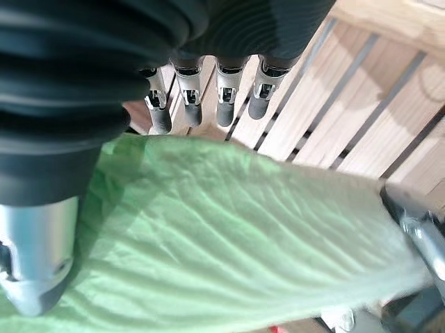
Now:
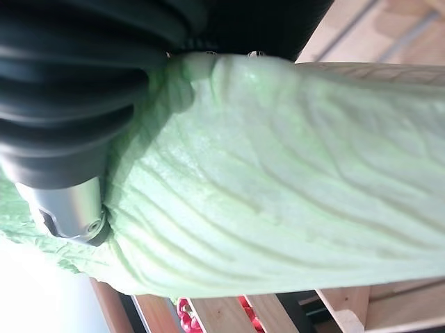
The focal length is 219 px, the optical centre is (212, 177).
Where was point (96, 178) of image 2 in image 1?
moved
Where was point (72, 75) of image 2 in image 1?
on the gripper
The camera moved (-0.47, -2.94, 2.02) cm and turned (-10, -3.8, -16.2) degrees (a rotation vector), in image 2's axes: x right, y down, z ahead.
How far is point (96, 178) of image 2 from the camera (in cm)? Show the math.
In image 1: it moved, so can't triangulate
Depth: about 7.0 cm
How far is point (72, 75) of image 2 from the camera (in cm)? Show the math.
In image 1: it moves with the camera, so can't triangulate
Depth: about 4.8 cm
